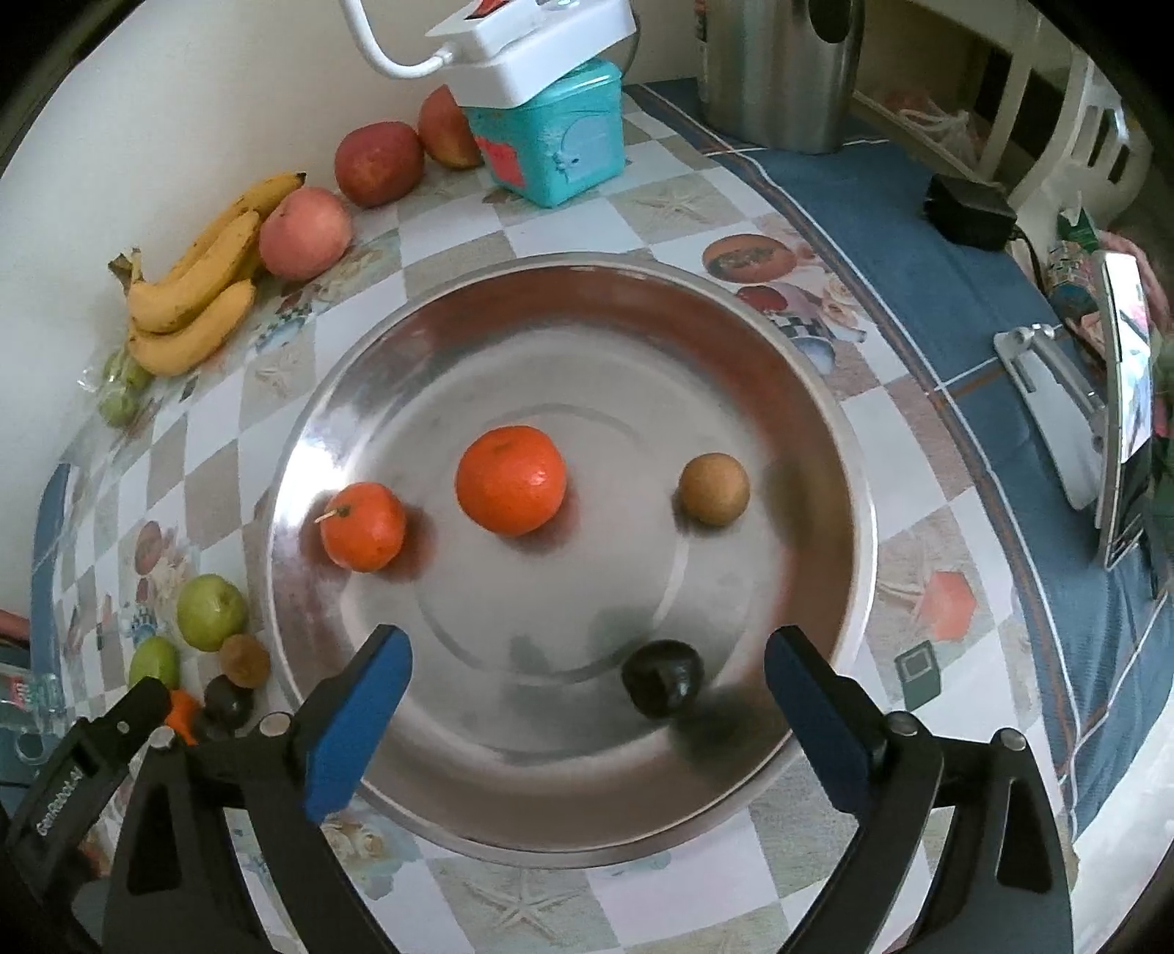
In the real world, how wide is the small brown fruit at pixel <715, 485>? Something like 25 millimetres.
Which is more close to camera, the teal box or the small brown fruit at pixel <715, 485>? The small brown fruit, by the look of it.
